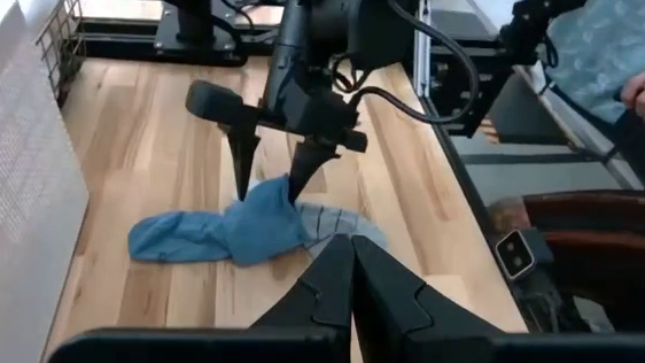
What's the camera's distance to pixel [401, 155]? Answer: 53.0 cm
Please tell me the depth of pixel [414, 137] as seen from the camera. Answer: 56.2 cm
what is distance between pixel [401, 155] and pixel [111, 152] Answer: 38.3 cm
Tell me the distance from the viewpoint to pixel [106, 294]. Answer: 34.5 cm
Is pixel [554, 323] further away from the camera than pixel [366, 114]? Answer: nope
From the camera, how far is pixel [111, 152]? Answer: 46.3 cm
